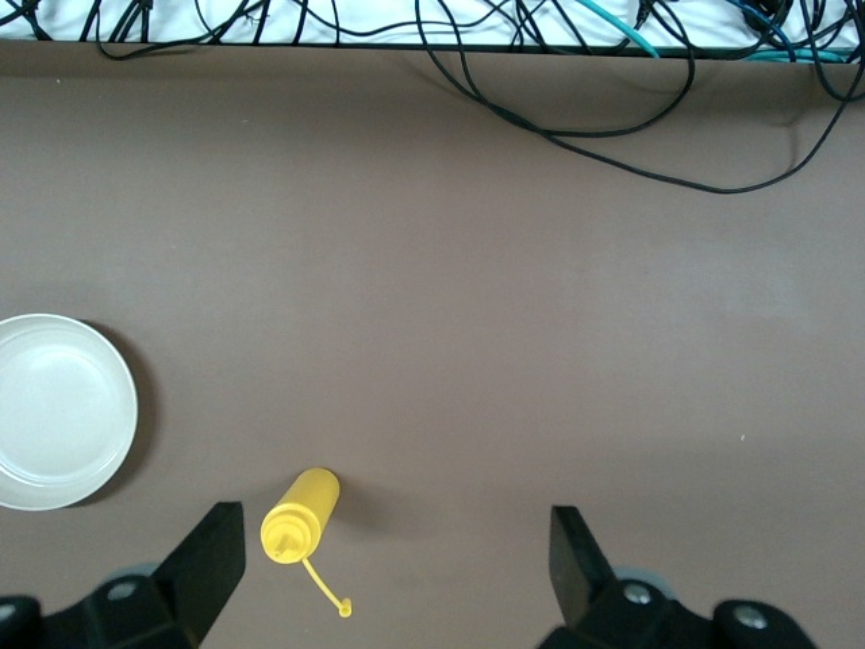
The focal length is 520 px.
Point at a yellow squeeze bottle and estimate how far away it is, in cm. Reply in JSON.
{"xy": [292, 527], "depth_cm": 41.0}
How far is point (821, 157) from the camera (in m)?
0.580
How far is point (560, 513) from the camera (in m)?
0.141
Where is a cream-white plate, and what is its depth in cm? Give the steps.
Position in the image: (68, 386)
Edge pixels: (68, 318), (68, 503)
Apparent span = 503 - 318 = 185 px
Actual span: about 18.9 cm
Depth = focal length * actual span / apparent span = 520 * 18.9 / 185 = 53.1 cm
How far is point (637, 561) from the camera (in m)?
0.560
